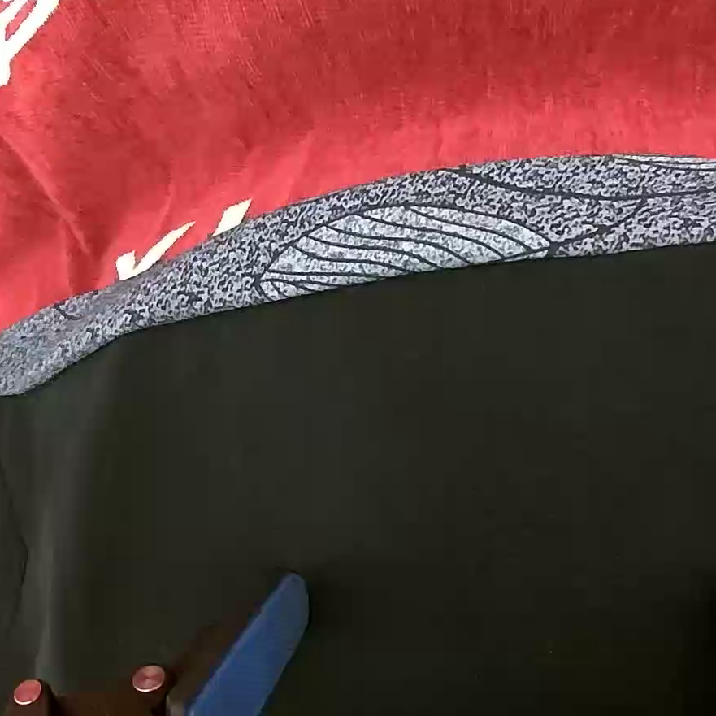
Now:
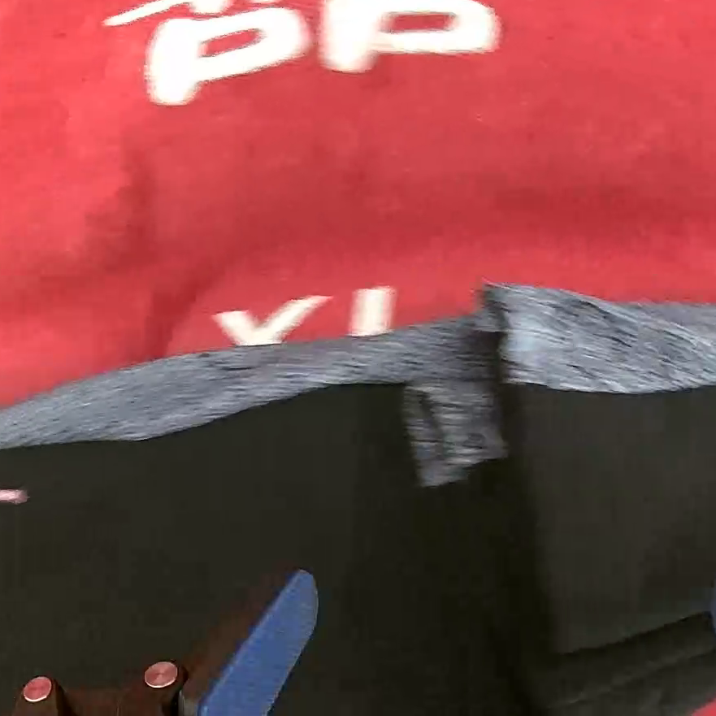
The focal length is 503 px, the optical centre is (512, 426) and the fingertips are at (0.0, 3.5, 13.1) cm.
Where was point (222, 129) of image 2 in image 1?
[37, 91]
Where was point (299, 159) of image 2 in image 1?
[101, 94]
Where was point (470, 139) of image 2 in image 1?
[252, 4]
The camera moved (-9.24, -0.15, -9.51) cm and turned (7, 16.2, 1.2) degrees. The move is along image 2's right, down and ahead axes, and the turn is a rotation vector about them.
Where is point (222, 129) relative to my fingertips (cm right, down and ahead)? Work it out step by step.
Match in image 1: (37, 91)
Lens distortion: too large to triangulate
Depth by eye ~ 14.5 cm
Right of the camera ~ -11.2 cm
Down from the camera ~ -11.5 cm
From the fingertips = (right, down, depth) - fingertips = (-11.2, -11.5, 14.5) - (0.0, 3.5, 13.1) = (-11.2, -15.0, 1.4) cm
Between the fingers? no
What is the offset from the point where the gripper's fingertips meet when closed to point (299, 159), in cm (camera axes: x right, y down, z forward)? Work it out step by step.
Match in image 1: (101, 94)
Lens distortion: too large to triangulate
Depth by eye ~ 17.3 cm
Right of the camera ~ -8.8 cm
Down from the camera ~ -11.0 cm
From the fingertips = (right, down, depth) - fingertips = (-8.8, -11.0, 17.3) - (0.0, 3.5, 13.1) = (-8.8, -14.5, 4.2) cm
Between the fingers? no
